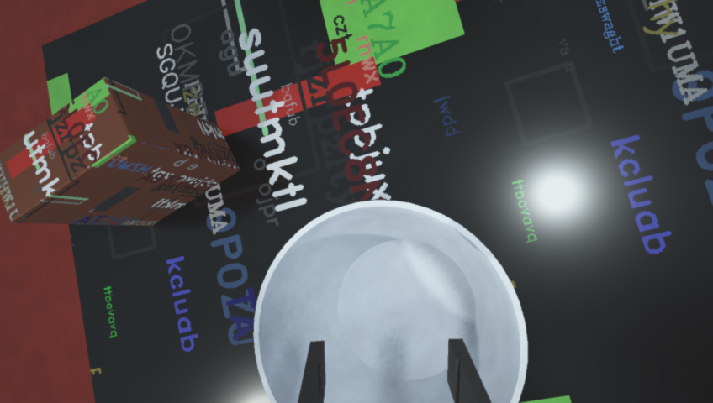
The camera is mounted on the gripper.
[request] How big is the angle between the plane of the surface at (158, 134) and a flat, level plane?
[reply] ~90°.
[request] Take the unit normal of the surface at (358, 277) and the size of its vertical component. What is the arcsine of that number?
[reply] ~90°.
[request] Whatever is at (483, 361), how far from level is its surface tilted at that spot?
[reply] ~74°.
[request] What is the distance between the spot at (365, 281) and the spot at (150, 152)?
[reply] ~169 mm.
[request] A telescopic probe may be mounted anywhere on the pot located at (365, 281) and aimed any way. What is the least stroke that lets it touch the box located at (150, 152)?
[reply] ~99 mm.
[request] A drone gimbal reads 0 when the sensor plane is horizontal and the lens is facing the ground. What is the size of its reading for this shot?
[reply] ~15°.
